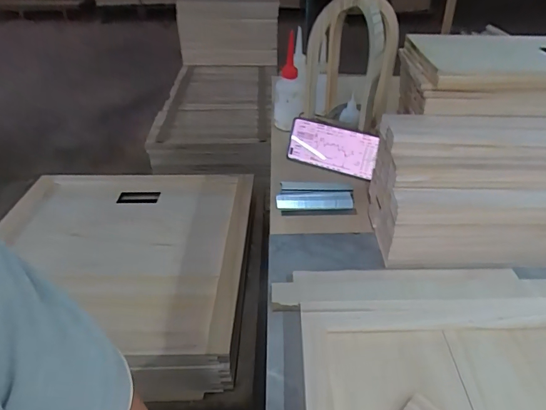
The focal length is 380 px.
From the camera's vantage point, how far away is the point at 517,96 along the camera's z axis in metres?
0.481

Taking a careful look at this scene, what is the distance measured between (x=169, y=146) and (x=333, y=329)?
41.57 inches

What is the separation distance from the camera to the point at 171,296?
2.134 ft

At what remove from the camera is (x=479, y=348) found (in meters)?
0.374

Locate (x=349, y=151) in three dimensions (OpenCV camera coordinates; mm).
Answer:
(129, -90, 639)

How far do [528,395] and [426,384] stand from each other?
92mm

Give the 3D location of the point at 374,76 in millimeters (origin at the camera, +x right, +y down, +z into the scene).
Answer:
(157, -196, 579)

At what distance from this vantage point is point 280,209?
0.584 meters

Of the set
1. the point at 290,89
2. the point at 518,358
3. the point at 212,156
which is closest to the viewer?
the point at 518,358

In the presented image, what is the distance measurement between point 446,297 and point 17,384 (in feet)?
1.298

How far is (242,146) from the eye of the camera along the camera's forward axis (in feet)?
4.299

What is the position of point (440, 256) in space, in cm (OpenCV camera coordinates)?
(21.1, 6.5, 46.8)

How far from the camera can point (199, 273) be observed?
2.264 feet

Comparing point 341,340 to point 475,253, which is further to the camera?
point 475,253

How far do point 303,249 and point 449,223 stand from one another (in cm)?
19.0

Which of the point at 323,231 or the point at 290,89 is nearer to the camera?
the point at 323,231

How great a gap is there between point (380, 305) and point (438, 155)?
196mm

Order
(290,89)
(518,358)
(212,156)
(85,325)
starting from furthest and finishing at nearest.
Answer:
1. (212,156)
2. (290,89)
3. (518,358)
4. (85,325)

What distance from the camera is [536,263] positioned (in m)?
0.465

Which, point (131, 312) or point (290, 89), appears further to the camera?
point (290, 89)

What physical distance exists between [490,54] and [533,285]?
0.354 metres

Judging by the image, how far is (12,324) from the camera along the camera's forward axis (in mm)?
223

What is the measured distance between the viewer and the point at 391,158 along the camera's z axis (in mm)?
473
